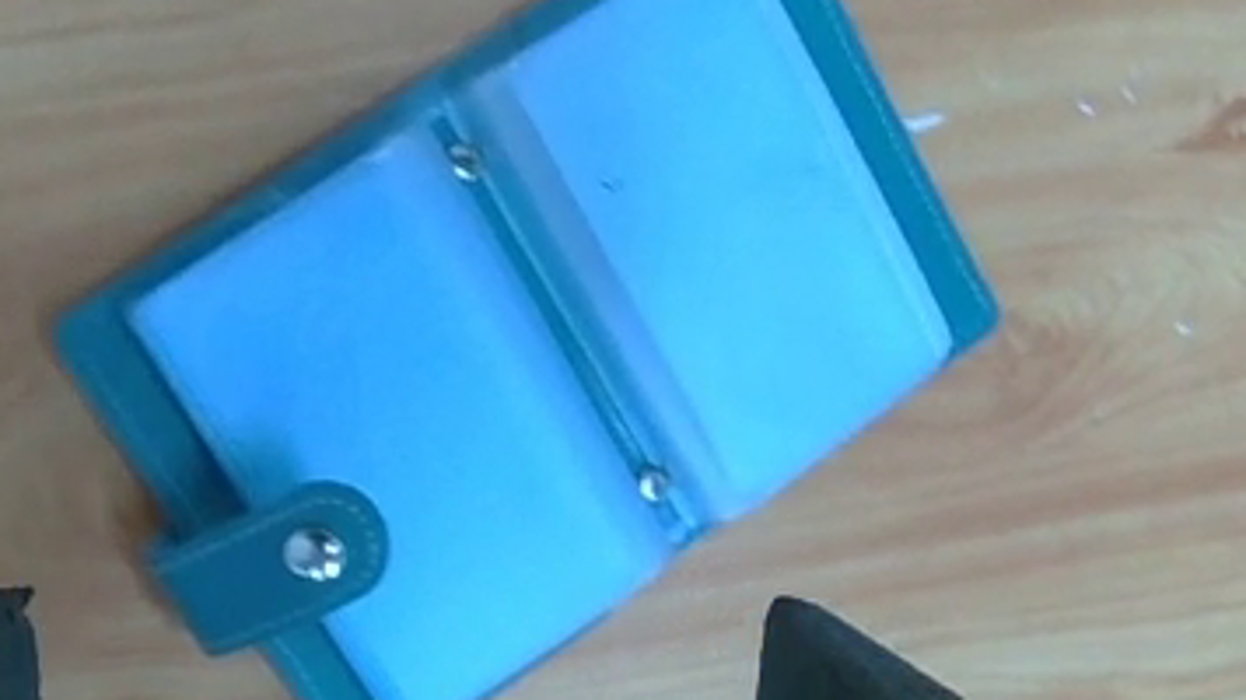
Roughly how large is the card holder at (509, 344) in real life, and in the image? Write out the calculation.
Physical span ≈ 16.4 cm
Opposite edges: (161, 582), (888, 101)
Span in pixels = √((888 − 161)² + (582 − 101)²) = 872 px
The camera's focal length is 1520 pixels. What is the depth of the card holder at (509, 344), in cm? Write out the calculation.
Distance = focal length × physical span / span in pixels = 1520 × 16.4 / 872 = 28.6 cm
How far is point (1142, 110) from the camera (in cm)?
31.4
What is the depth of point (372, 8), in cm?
26.9
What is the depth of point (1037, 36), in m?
0.30
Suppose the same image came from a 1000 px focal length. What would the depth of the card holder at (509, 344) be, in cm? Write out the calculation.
Distance = focal length × physical span / span in pixels = 1000 × 16.4 / 872 = 18.8 cm
